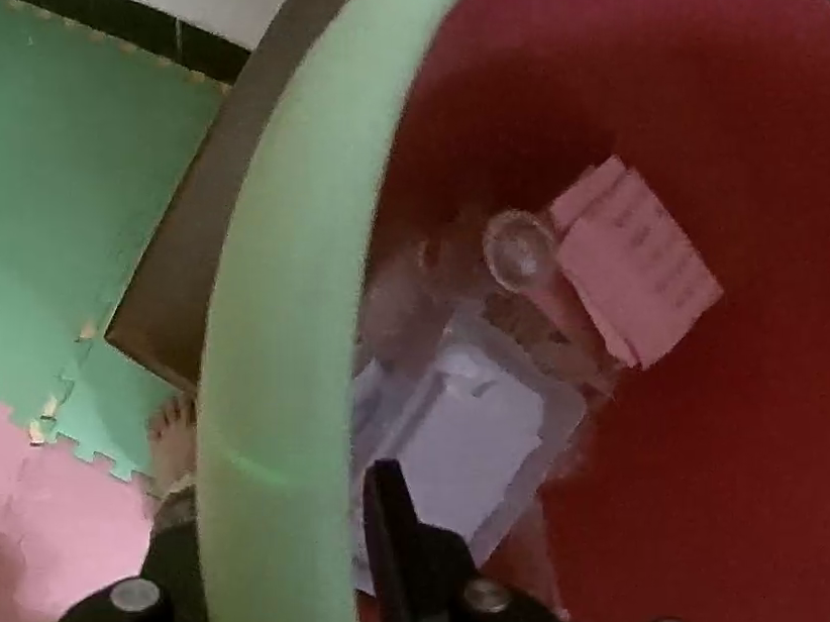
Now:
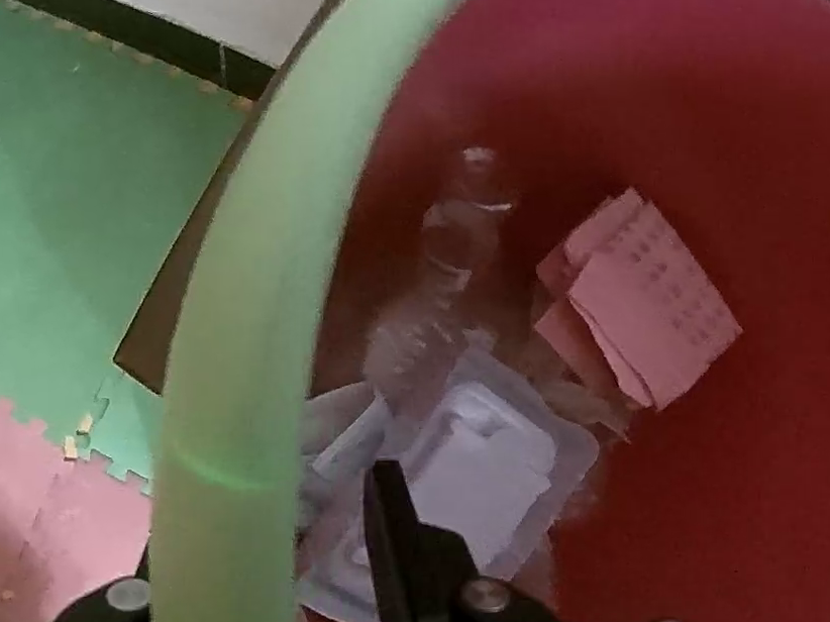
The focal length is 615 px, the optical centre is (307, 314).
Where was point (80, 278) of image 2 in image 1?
[39, 258]
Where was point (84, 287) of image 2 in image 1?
[43, 267]
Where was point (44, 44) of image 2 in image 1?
out of view
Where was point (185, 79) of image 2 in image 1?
[139, 55]
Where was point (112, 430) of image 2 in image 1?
[77, 412]
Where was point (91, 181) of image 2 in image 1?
[47, 159]
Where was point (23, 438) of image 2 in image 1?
out of view
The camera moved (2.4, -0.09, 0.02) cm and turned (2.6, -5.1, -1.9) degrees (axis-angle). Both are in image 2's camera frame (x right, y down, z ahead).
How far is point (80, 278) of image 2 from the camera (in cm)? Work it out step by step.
Match in image 1: (39, 258)
Lens distortion: too large to triangulate
Depth: about 84.4 cm
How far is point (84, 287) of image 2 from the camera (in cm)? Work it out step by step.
Match in image 1: (43, 267)
Lens distortion: too large to triangulate
Depth: about 84.3 cm
